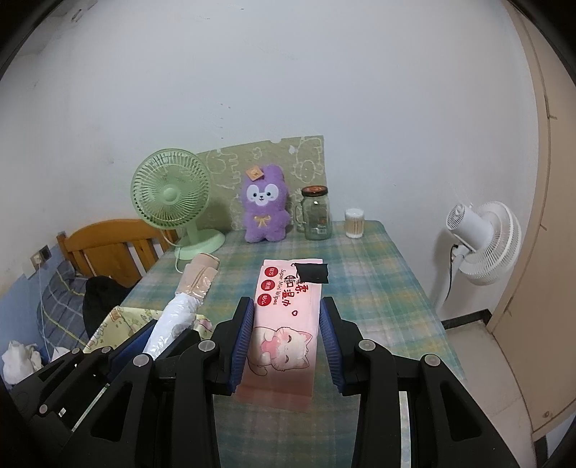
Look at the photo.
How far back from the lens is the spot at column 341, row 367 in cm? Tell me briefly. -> 7.0cm, roughly.
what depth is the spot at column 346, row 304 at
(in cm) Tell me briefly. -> 38.8cm, roughly.
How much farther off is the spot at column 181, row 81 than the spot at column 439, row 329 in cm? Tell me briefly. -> Looks like 20.5cm.
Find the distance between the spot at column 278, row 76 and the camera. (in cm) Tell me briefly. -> Roughly 49.7cm from the viewpoint.
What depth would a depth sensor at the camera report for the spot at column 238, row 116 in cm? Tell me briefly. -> Roughly 56.4cm.
